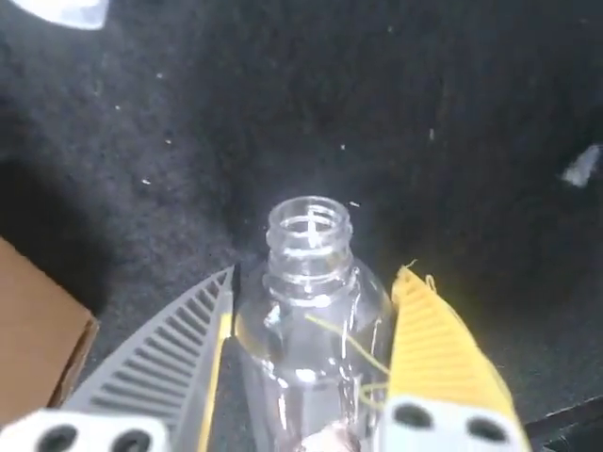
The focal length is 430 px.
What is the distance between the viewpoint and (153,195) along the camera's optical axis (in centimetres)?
12.7

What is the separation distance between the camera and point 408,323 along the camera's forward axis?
104 millimetres

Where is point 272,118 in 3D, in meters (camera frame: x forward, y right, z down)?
(0.117, -0.005, -0.028)

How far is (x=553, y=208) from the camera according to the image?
0.132 meters

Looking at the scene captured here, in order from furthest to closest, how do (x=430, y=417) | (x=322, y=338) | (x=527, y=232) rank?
(x=527, y=232)
(x=322, y=338)
(x=430, y=417)

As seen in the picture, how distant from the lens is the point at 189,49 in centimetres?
10.8

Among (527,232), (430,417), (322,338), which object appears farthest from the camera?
(527,232)

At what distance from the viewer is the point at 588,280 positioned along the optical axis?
0.478 ft

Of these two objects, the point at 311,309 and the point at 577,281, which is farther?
the point at 577,281

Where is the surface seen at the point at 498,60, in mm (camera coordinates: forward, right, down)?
(111, 54, -41)

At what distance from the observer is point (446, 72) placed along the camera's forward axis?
112mm

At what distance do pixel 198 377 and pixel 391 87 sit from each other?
0.280ft

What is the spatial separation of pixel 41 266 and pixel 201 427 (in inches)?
3.42

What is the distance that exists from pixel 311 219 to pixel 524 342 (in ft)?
0.348

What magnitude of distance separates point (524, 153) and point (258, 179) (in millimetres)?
77

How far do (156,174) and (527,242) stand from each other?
0.384 feet

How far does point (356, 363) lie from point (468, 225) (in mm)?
61

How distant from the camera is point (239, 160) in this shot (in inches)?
4.82

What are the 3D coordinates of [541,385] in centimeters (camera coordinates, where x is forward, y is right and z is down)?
(17.1, 10.0, 6.6)

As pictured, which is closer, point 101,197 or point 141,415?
point 141,415

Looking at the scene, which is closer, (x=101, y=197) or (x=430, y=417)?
(x=430, y=417)

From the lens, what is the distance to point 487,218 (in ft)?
0.438

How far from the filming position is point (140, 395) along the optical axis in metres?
0.082
